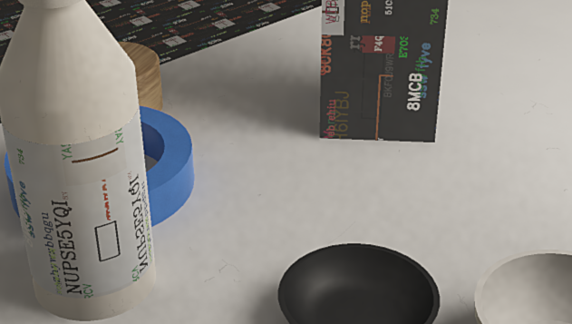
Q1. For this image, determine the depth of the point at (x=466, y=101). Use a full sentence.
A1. From where the picture was taken, the point at (x=466, y=101) is about 0.649 meters away.

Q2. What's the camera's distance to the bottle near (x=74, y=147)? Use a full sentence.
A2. The bottle near (x=74, y=147) appears at a camera distance of 0.416 meters.

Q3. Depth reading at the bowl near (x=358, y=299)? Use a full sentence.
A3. Measured from the camera, the bowl near (x=358, y=299) is 0.478 meters away.

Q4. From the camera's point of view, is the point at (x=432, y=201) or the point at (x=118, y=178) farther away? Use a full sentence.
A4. Comparing the point at (x=432, y=201) and the point at (x=118, y=178), the more distant object is the point at (x=432, y=201).

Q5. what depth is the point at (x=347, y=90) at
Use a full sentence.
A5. The depth of the point at (x=347, y=90) is 0.589 meters.

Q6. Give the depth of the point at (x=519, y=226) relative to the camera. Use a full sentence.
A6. The z-distance from the camera to the point at (x=519, y=226) is 0.534 meters.

